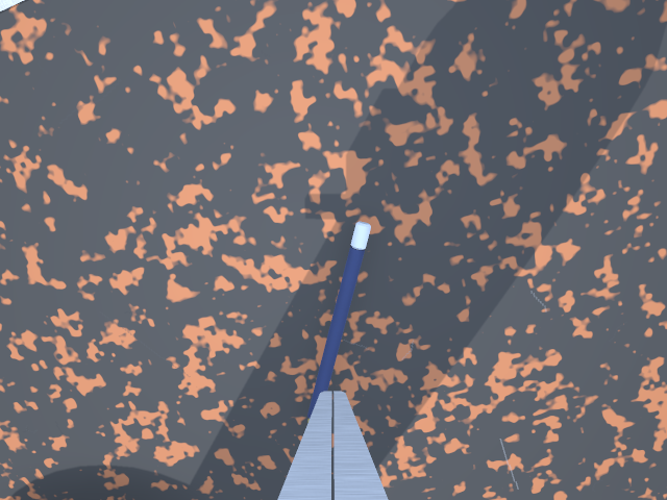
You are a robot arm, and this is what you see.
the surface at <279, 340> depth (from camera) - 7.3 inches
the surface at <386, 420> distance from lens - 7.8 inches
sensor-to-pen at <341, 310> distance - 6.8 inches
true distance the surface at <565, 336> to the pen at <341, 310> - 4.6 inches
